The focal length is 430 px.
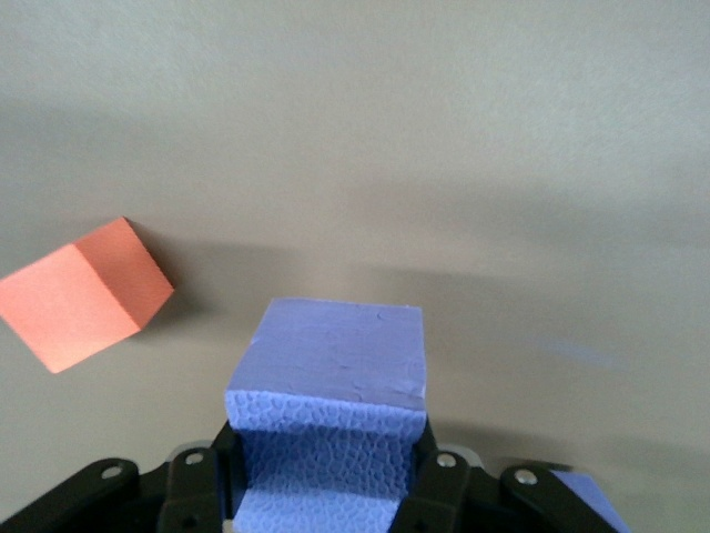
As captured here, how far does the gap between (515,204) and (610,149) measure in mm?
69

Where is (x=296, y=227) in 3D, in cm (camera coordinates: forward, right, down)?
(28.5, -4.1, -2.9)

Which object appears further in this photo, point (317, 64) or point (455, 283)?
point (455, 283)

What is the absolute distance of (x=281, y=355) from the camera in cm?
13.9

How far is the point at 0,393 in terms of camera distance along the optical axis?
0.321m

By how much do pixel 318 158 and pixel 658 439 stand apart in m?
0.365

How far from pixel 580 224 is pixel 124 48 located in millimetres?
305

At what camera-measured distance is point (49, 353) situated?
0.809ft

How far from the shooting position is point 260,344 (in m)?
0.144

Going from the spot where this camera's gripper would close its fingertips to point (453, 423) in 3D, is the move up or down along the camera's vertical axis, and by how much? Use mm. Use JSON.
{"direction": "down", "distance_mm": 61}

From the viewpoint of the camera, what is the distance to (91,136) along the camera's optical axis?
26.0 cm

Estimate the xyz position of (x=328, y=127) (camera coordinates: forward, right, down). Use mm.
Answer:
(264, -18, -88)

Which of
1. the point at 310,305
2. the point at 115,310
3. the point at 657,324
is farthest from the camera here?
the point at 657,324

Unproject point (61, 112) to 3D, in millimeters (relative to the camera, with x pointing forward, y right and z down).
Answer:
(254, -177, -95)

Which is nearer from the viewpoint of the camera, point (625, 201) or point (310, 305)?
point (310, 305)

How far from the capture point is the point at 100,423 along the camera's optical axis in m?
0.334

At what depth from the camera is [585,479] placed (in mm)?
372

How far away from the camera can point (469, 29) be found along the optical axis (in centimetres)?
24.8

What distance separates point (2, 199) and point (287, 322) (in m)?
0.238

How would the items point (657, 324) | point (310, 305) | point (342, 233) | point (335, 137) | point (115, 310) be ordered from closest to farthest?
point (310, 305)
point (115, 310)
point (335, 137)
point (342, 233)
point (657, 324)

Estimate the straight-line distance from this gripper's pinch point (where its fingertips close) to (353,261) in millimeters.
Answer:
148

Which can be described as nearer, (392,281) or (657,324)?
(392,281)

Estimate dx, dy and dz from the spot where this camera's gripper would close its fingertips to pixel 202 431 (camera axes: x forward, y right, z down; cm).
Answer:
(17.6, -11.4, 6.5)

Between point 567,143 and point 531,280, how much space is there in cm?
9.4

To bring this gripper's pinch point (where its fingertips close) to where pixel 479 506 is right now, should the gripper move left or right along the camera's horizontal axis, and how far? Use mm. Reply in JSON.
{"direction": "right", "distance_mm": 40}

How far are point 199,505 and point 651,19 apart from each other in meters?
0.326

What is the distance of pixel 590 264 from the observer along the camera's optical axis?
0.303 meters
